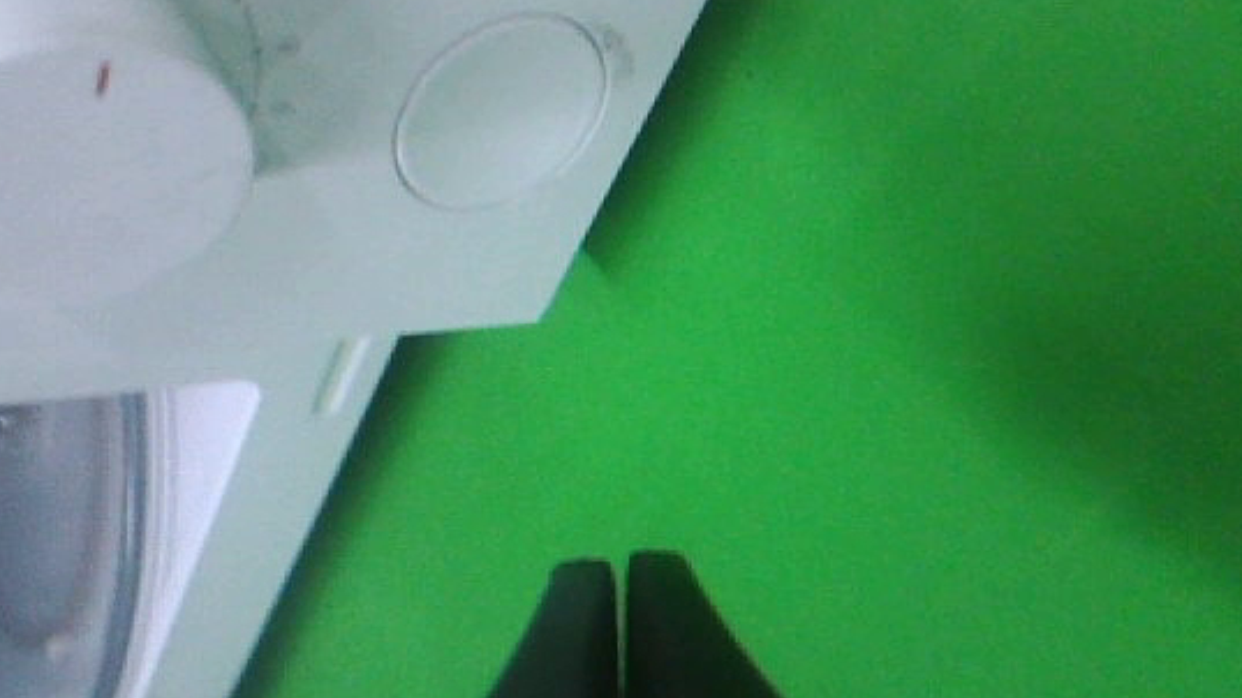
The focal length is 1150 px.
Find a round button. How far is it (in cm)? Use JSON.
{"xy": [505, 107], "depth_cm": 16.8}
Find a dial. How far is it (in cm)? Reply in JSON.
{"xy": [63, 132], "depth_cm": 11.9}
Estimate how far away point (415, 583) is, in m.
0.277
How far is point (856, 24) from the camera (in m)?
0.173
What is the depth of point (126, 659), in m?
0.293
